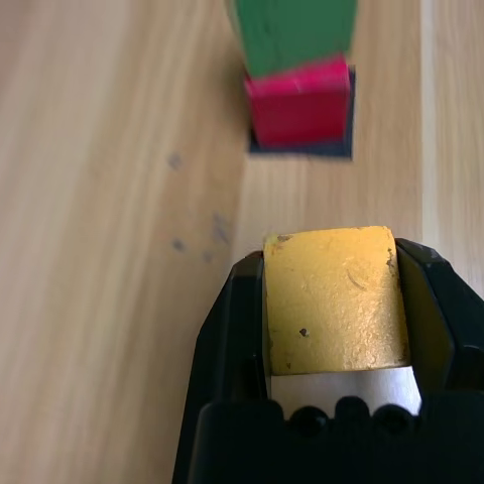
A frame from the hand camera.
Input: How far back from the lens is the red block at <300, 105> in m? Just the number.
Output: 0.171
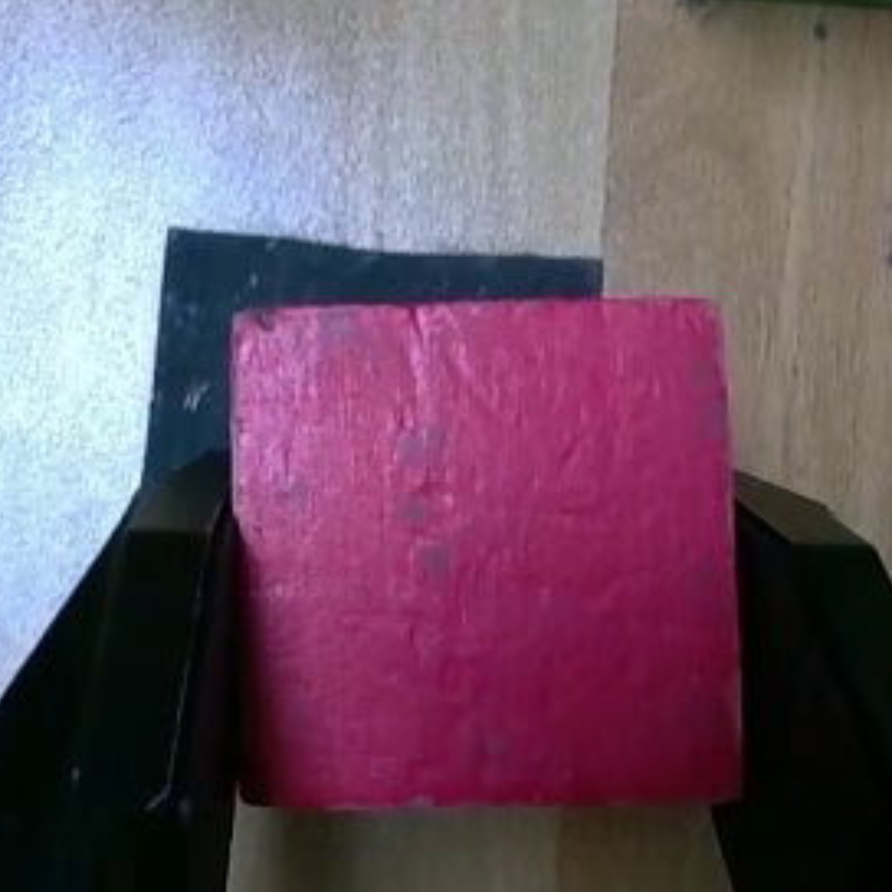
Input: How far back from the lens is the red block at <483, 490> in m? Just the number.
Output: 0.109
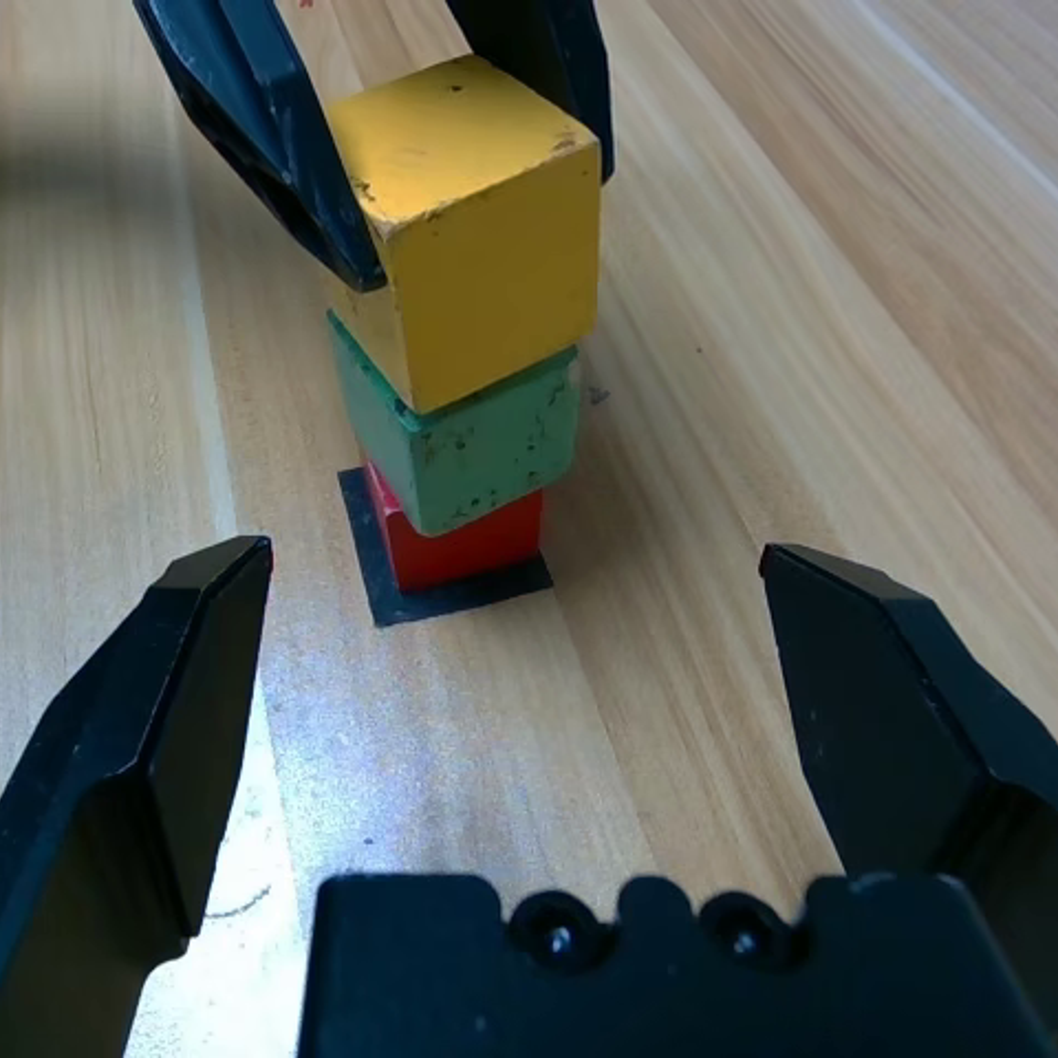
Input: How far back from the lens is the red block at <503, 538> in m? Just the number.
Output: 0.232
